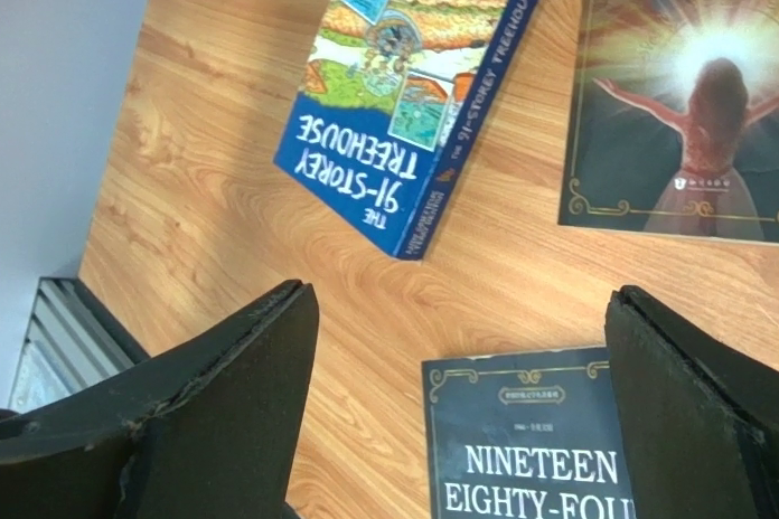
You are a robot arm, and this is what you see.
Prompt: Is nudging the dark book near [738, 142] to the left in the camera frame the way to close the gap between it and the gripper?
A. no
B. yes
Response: B. yes

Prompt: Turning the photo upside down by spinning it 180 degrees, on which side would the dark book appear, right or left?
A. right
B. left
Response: B. left

